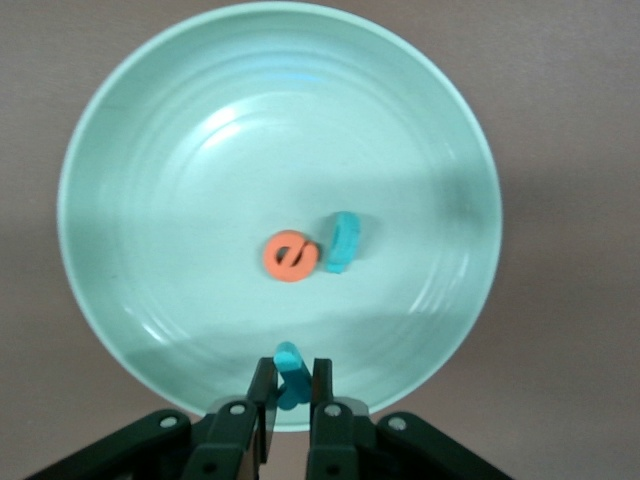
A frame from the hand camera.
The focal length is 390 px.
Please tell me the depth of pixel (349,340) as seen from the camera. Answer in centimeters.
21.2
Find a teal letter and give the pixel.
(290,372)
